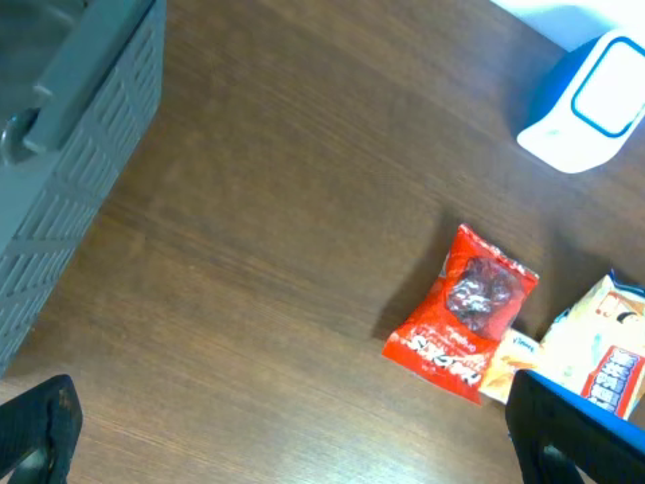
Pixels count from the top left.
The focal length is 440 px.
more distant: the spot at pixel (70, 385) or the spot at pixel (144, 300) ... The spot at pixel (144, 300)
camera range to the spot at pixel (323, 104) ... 0.466 m
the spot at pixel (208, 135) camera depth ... 0.433 m
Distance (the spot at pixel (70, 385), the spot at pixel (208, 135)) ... 0.376 m
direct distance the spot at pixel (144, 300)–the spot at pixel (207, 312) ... 0.061 m
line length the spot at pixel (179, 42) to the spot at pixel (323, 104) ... 0.158 m
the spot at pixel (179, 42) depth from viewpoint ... 0.430 m
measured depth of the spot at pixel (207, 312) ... 0.426 m
